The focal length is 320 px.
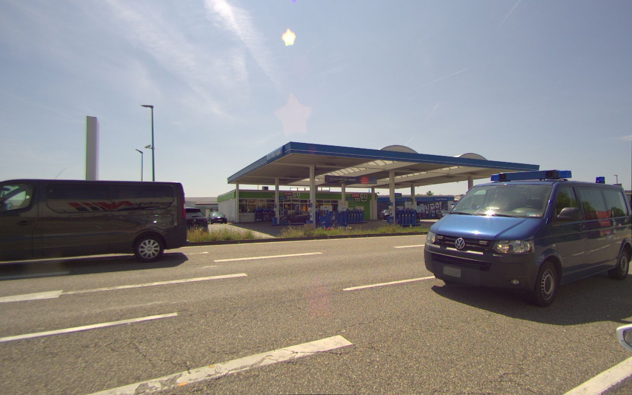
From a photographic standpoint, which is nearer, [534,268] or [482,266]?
[534,268]

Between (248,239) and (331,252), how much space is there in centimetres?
370

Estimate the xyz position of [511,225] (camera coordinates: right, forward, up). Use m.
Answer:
(3.19, 5.35, -0.41)

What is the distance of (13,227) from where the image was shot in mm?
6708

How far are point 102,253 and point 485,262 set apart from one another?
27.5 feet

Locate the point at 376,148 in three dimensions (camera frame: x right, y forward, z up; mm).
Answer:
(4191, 23458, 3559)

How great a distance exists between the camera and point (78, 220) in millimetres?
7203

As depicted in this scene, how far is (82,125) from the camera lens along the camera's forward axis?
1077cm

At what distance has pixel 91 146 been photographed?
11.0 meters

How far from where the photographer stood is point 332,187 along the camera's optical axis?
1763 inches

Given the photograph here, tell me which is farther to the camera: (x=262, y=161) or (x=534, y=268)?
(x=262, y=161)

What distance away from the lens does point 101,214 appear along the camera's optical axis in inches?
291

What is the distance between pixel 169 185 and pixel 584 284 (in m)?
9.04

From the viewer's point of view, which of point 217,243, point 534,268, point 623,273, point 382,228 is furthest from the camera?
point 382,228

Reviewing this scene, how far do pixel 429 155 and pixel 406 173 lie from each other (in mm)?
12973

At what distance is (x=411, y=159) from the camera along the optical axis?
2622 centimetres

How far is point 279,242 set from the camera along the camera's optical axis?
10.4 metres

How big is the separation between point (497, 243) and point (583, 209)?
1.48 m

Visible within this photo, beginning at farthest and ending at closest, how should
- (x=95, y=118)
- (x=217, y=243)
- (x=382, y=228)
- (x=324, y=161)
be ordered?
(x=324, y=161) > (x=382, y=228) > (x=95, y=118) > (x=217, y=243)

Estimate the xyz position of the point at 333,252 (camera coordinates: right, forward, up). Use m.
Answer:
(0.41, 8.72, -1.37)

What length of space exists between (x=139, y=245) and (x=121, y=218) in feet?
5.85

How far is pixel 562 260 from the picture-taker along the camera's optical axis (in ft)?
17.1

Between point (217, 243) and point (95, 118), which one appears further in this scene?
point (95, 118)
